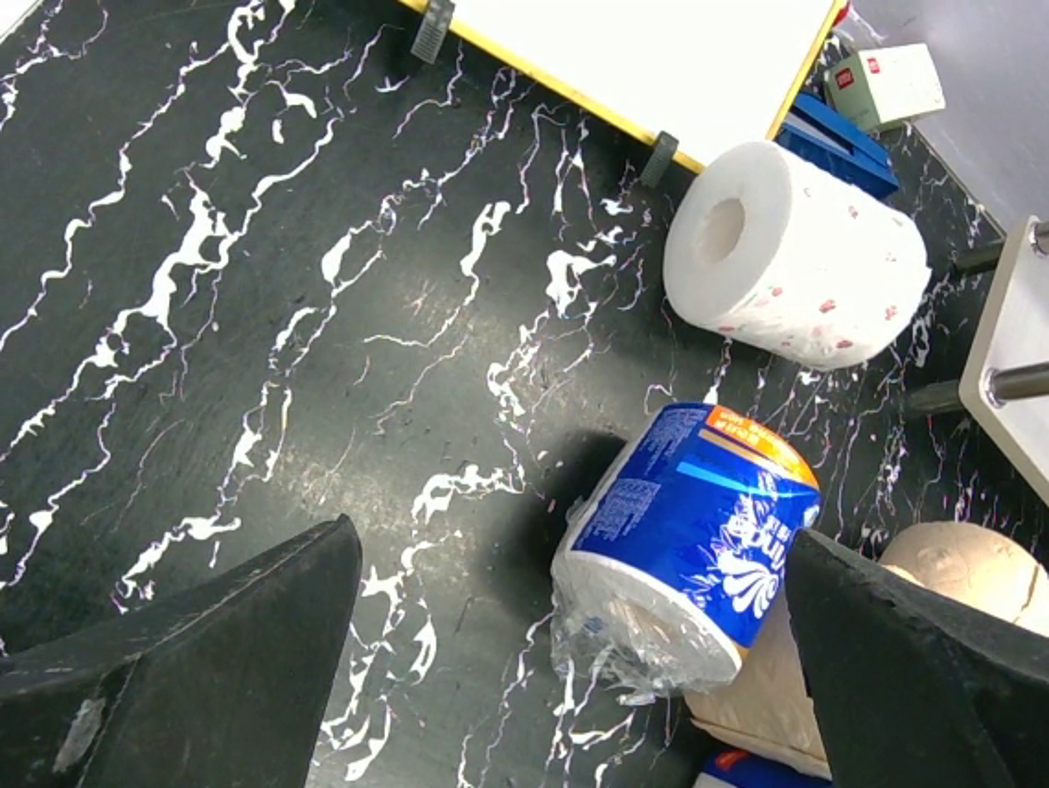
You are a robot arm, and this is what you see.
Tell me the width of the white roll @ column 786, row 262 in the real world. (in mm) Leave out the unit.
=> 99
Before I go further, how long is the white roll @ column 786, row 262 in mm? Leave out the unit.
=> 154
